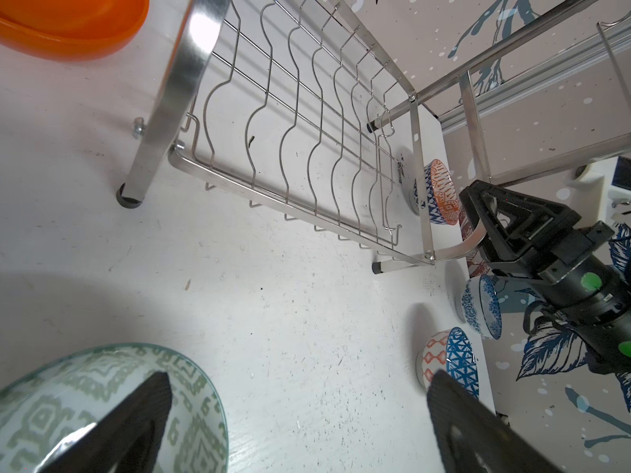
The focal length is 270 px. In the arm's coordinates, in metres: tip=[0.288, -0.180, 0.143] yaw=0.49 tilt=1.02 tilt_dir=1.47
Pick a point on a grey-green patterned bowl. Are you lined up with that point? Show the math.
Grey-green patterned bowl: pixel (37, 416)
Going straight down, the gripper lands at: (202, 364)
Error right in the image ~ -0.063 m
Error up in the image ~ -0.022 m
Image right, in the arm's axes = (cos(yaw), sin(yaw)) = (cos(0.49), sin(0.49)) = (0.882, 0.471)
Image up, in the arm's axes = (-sin(yaw), cos(yaw)) = (-0.471, 0.882)
Move = error right * image right + error up * image up = -0.063 * (0.882, 0.471) + (-0.022) * (-0.471, 0.882) = (-0.045, -0.049) m
New position = tip + move = (0.288, -0.180) + (-0.045, -0.049) = (0.243, -0.229) m
Distance to move = sqrt((-0.045)**2 + (-0.049)**2) = 0.067 m
Lined up (within 0.02 m)? 0.067 >= 0.02, so no
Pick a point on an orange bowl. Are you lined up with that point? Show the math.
Orange bowl: pixel (45, 36)
Going straight down, the gripper lands at: (202, 364)
Error right in the image ~ -0.097 m
Error up in the image ~ 0.146 m
Image right, in the arm's axes = (cos(yaw), sin(yaw)) = (cos(0.49), sin(0.49)) = (0.882, 0.471)
Image up, in the arm's axes = (-sin(yaw), cos(yaw)) = (-0.471, 0.882)
Move = error right * image right + error up * image up = -0.097 * (0.882, 0.471) + 0.146 * (-0.471, 0.882) = (-0.154, 0.083) m
New position = tip + move = (0.288, -0.180) + (-0.154, 0.083) = (0.134, -0.097) m
Distance to move = sqrt((-0.154)**2 + 0.083**2) = 0.175 m
Lined up (within 0.02 m)? 0.175 >= 0.02, so no
